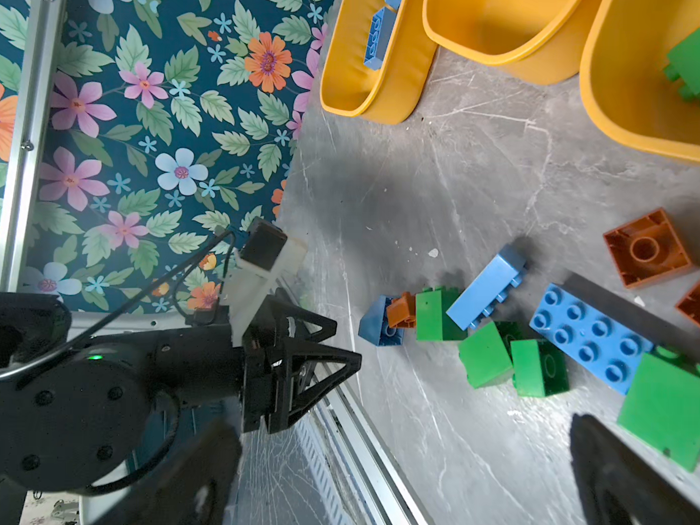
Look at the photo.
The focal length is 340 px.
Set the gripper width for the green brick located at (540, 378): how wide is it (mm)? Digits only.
36
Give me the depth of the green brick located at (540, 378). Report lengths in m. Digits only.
0.205
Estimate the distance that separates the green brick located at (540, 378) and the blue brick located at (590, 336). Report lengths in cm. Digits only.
3.8
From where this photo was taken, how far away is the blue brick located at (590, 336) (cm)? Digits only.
19.8
